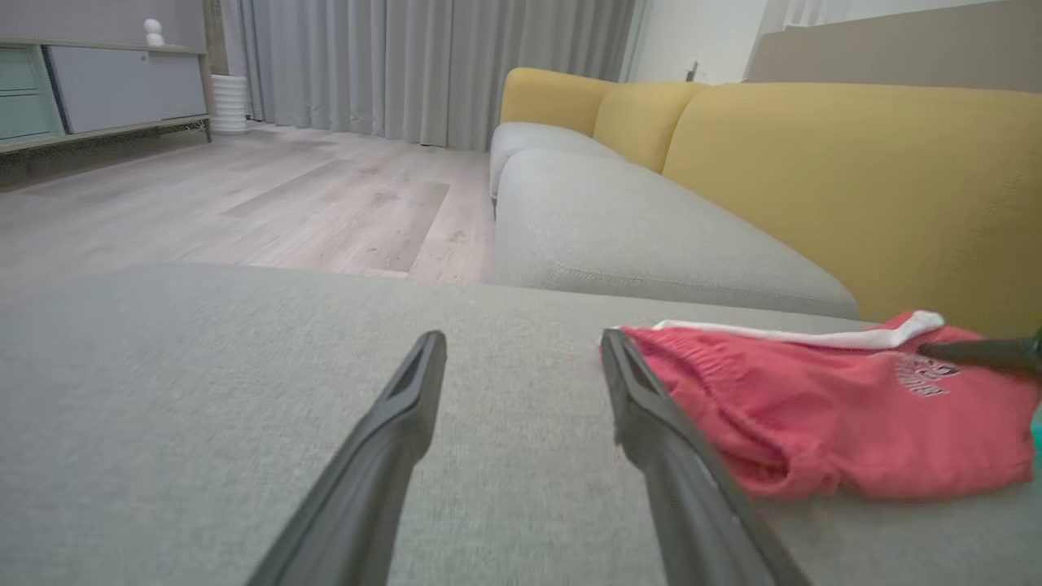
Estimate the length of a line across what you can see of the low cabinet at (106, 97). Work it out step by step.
True size ≈ 37.3 cm
Endpoints: (106, 44), (106, 134)
Size in the image = 134 - 44 = 90 px
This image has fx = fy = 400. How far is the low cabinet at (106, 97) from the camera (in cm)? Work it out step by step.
Distance from the camera = focal length × true size / size in the image = 400 × 37.3 / 90 = 165.8 cm
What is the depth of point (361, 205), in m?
1.708
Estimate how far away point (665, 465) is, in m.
0.072
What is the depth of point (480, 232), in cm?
161.8
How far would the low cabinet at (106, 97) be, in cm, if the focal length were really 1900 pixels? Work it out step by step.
Distance from the camera = focal length × true size / size in the image = 1900 × 37.3 / 90 = 787.4 cm
